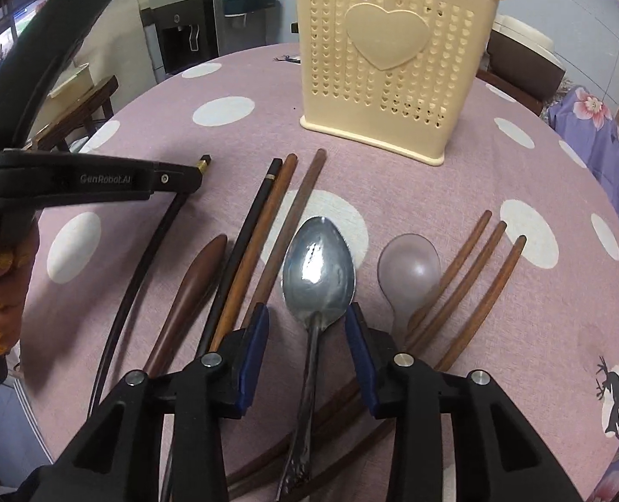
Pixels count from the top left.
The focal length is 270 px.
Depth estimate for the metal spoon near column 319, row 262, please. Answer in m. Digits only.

0.124

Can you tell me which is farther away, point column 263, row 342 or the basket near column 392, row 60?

basket near column 392, row 60

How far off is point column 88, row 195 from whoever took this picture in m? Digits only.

0.071

